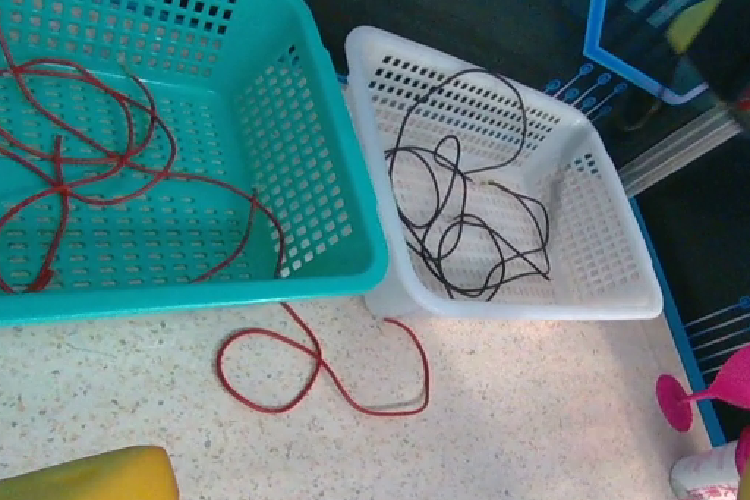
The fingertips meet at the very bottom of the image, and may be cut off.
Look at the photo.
The approach depth from the fingertips to the teal basket at pixel [223, 44] is about 16 inches.
The side of the gripper that the teal basket at pixel [223, 44] is on is the left.
